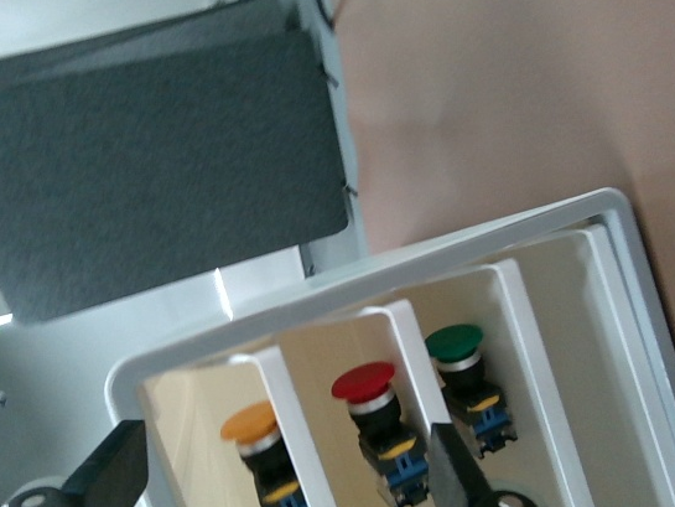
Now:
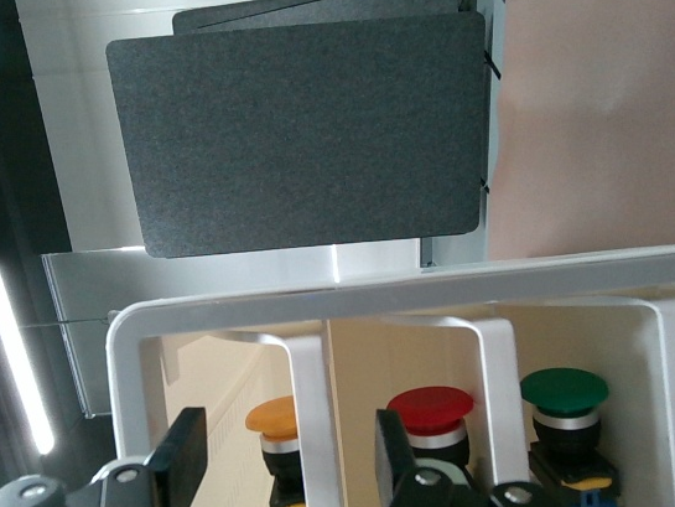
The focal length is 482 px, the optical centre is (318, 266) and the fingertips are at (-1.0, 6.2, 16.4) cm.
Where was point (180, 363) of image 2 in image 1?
[158, 402]
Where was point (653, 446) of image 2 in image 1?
[518, 364]
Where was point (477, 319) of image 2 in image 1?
[386, 303]
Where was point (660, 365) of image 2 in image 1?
[508, 306]
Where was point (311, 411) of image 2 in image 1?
[286, 405]
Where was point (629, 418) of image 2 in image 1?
[499, 348]
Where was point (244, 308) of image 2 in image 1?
[214, 337]
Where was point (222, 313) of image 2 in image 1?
[196, 347]
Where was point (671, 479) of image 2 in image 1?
[532, 383]
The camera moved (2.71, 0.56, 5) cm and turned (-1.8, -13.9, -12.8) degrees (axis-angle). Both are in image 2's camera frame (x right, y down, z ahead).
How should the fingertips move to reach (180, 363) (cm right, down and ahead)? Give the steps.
In image 1: (158, 402)
Lens distortion: small
Corrected for the turn = (158, 402) rotated by (1.8, 13.9, 12.8) degrees = (258, 355)
Shift in x = 258 - 180 = 78 px
Pixels from centre = 258 - 318 = -60 px
Depth = (focal length * move right - pixels from centre * move ahead) / shift = (482 * 2.71 - (-60) * 5) / 78 = (1306.22 - (-300)) / 78 = 1606.22 / 78 = 20.6 cm
Right of the camera = (x - centre x) * depth / focal length = (180 - 318) * 20.6 / 482 = -5.9 cm
Down from the camera = (y - centre y) * depth / focal length = (363 - 266) * 20.6 / 482 = 4.1 cm
From the fingertips = (right, down, depth) - fingertips = (-5.9, 4.1, 20.6) - (-1.0, 6.2, 16.4) = (-4.9, -2.1, 4.2) cm
Between the fingers? no
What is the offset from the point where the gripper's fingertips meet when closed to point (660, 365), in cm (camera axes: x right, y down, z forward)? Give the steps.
In image 1: (508, 306)
Lens distortion: small, but there's too little parallax to triangulate reliably
Depth by eye ~ 18.0 cm
Right of the camera ~ 13.0 cm
Down from the camera ~ 3.7 cm
From the fingertips = (right, down, depth) - fingertips = (13.0, 3.7, 18.0) - (-1.0, 6.2, 16.4) = (14.0, -2.5, 1.6) cm
Between the fingers? no
